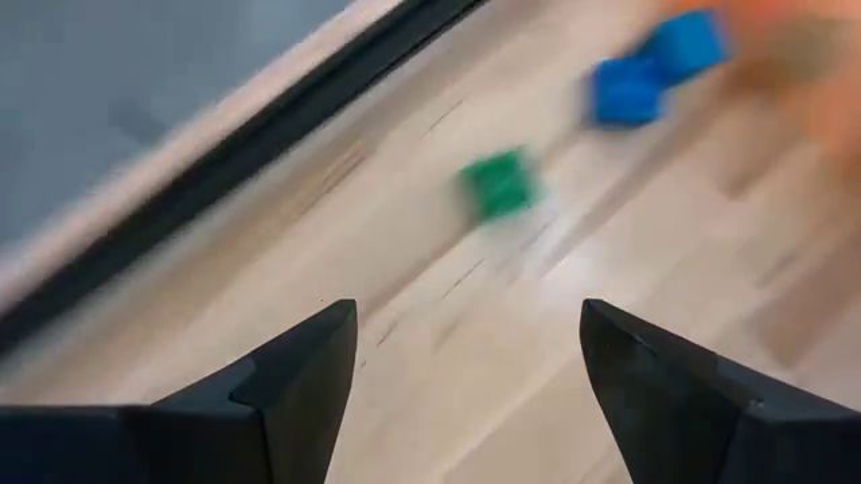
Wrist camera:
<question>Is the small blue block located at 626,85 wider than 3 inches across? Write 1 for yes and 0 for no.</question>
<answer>0</answer>
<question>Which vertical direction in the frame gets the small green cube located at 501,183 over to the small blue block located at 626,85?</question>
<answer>up</answer>
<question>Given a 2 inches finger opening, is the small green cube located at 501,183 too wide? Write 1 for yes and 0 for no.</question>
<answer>0</answer>
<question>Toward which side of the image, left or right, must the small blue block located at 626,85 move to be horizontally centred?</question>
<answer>left</answer>
